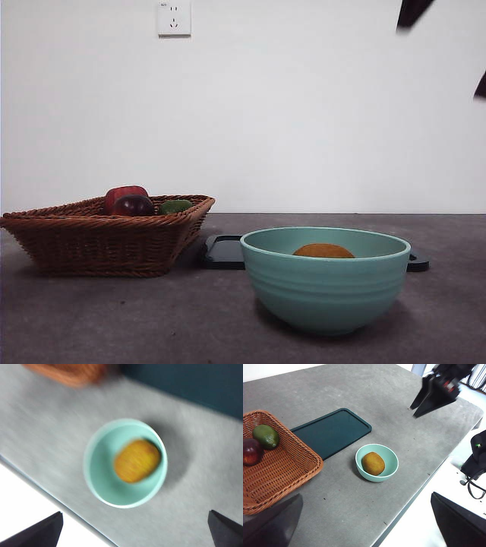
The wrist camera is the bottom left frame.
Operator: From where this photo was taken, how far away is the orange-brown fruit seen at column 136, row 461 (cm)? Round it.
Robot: 27 cm.
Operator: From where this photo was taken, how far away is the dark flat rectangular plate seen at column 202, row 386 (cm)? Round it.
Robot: 29 cm.
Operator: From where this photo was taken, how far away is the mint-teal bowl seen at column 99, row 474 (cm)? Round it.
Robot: 30 cm.
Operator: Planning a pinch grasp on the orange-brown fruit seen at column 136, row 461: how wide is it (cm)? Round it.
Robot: 7 cm.
